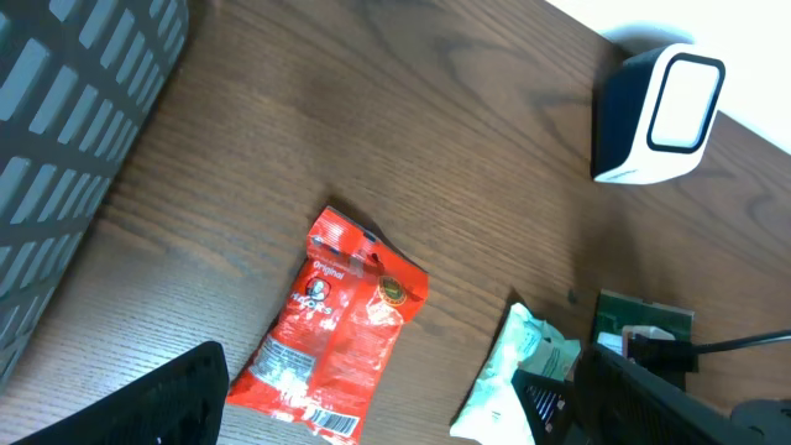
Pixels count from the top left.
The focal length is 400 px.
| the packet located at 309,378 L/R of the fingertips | Left. |
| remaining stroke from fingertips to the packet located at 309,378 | 0.145 meters. |
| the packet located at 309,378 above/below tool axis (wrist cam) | 0.162 meters down. |
